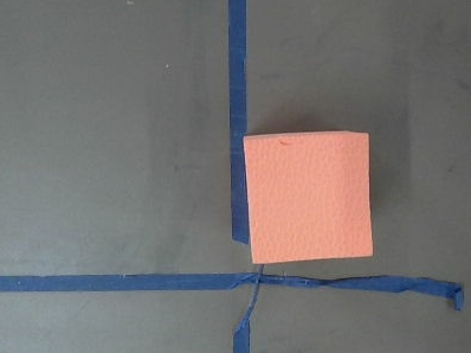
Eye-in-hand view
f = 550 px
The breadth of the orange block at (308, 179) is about 5.7 centimeters.
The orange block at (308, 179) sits 26.0 centimeters from the camera.
